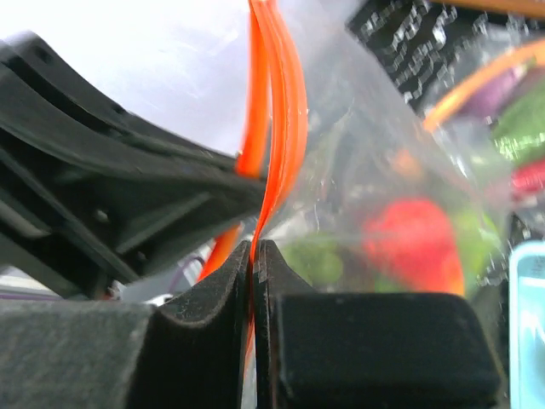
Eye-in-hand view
[request] I want to know how far the point at x=397, y=88 is from the camera.
[reply] Its depth is about 50.8cm.
[request] Give me the depth of the point at x=227, y=87.
[reply] Maybe 58.8cm.
[request] Distance, the point at x=227, y=87 to the point at x=397, y=88?
[reply] Just about 28.2cm.
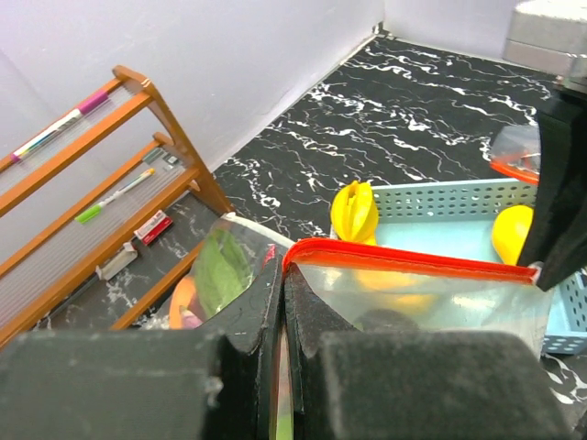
[request] I want to know how far the point at x=567, y=328 is from the camera.
[reply] Its depth is about 41.7cm.
[request] Give me the depth of the point at x=285, y=115.
[reply] Maybe 83.0cm.
[request] Distance, the point at x=24, y=52 to the point at x=202, y=221?
[reply] Just about 37.5cm.
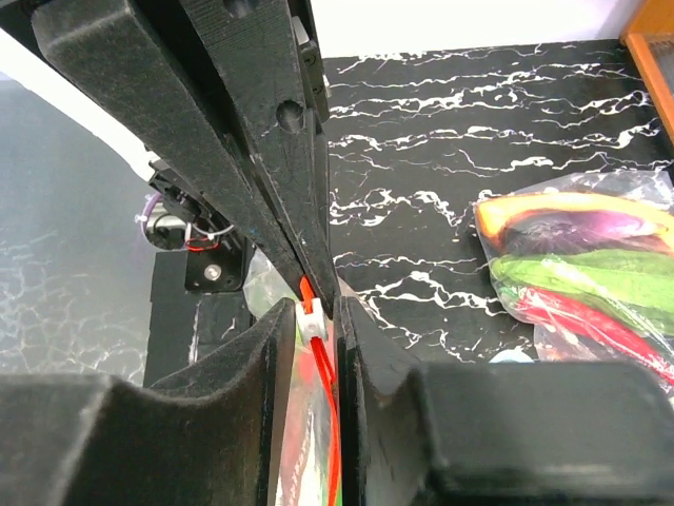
[request] I want to know how far the point at x=111, y=93 is from the camera.
[reply] Its depth is about 9.6cm.
[request] Give me the depth of the point at x=562, y=298.
[reply] Maybe 41.4cm.
[request] Distance, the point at x=451, y=230 to the point at x=176, y=393?
[reply] Just about 48.8cm.
